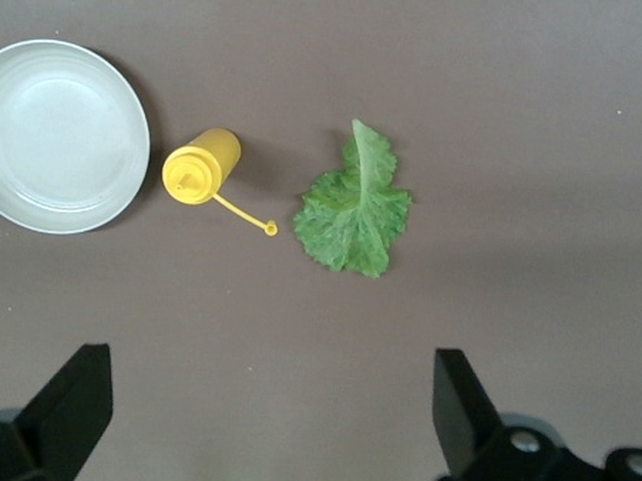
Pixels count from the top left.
Question: If a robot misplaced the yellow squeeze bottle at 194,171 onto the green lettuce leaf's location, which direction in the image fixes it, left or right?
Answer: Left.

Question: After img = np.flipud(img), which side of the green lettuce leaf is the yellow squeeze bottle at 194,171 on, left or right?
Answer: Left.

